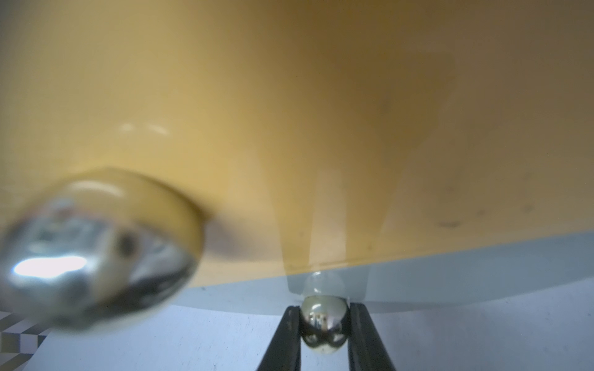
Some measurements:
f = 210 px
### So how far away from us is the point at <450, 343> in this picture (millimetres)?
107 millimetres

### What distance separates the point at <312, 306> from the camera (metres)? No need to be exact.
0.08 metres

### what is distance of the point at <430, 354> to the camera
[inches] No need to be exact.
4 inches

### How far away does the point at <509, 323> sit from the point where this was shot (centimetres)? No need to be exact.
10 centimetres

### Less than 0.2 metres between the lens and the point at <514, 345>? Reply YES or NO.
YES

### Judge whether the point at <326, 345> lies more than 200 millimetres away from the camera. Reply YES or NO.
NO

